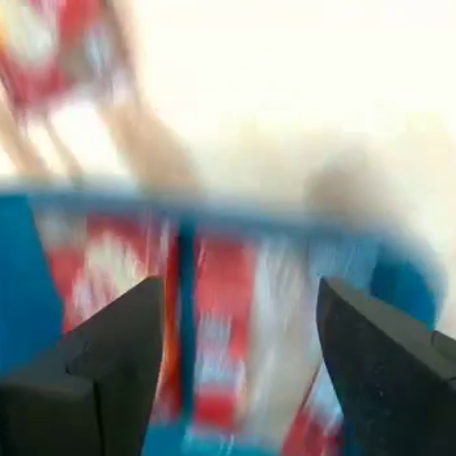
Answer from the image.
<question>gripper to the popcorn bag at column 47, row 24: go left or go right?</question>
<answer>Left</answer>
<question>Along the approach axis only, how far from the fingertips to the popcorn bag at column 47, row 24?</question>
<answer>8.6 in</answer>
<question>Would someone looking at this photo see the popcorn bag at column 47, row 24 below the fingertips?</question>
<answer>No</answer>
